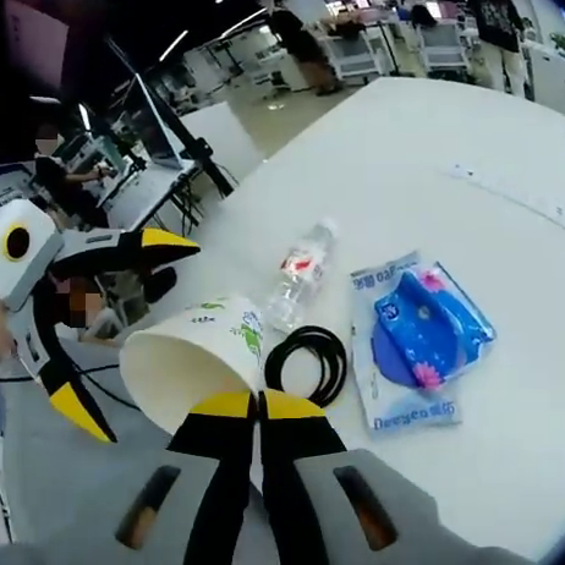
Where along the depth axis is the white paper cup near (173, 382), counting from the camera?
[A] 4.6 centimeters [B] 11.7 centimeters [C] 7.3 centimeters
[B] 11.7 centimeters
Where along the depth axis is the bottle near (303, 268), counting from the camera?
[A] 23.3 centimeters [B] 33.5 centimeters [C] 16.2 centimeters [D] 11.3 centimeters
[B] 33.5 centimeters
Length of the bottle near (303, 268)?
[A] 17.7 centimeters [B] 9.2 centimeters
[A] 17.7 centimeters
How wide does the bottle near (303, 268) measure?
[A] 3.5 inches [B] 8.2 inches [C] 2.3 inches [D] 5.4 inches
[C] 2.3 inches
